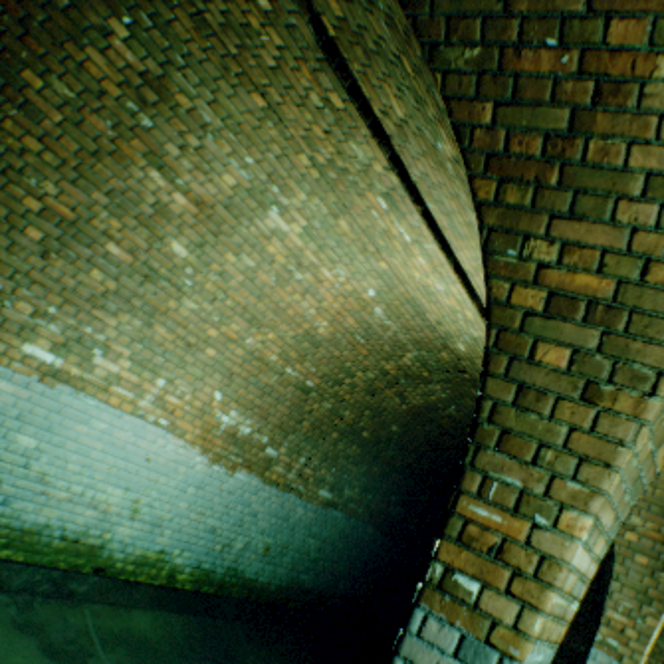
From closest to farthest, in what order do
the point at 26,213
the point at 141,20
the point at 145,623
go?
the point at 141,20, the point at 26,213, the point at 145,623

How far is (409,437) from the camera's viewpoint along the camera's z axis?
407 inches

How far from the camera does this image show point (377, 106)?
423 centimetres

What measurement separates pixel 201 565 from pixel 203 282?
12.3 ft

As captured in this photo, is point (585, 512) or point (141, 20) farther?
point (141, 20)

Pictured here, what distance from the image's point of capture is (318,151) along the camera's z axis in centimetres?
497

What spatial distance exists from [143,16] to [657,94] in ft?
11.6

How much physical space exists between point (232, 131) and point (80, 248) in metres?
1.69

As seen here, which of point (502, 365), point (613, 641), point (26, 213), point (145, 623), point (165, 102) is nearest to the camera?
point (502, 365)

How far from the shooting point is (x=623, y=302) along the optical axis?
2170 millimetres

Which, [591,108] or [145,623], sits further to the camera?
[145,623]

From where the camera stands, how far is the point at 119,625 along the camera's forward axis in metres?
6.74

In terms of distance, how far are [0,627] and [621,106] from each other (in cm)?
614

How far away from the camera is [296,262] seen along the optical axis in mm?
6669

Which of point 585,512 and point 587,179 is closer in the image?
point 585,512

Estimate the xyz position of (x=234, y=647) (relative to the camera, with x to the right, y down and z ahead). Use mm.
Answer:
(-1218, 4063, 8003)

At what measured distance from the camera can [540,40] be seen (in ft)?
7.51

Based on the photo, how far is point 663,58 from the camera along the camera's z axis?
203cm

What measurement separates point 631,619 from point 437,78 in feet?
19.0

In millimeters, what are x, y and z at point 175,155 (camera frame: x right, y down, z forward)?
(-1209, -1382, 5492)

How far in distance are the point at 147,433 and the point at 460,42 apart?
552 cm

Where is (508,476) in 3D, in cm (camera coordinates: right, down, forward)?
(66, 54, 226)

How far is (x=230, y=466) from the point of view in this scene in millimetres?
7997
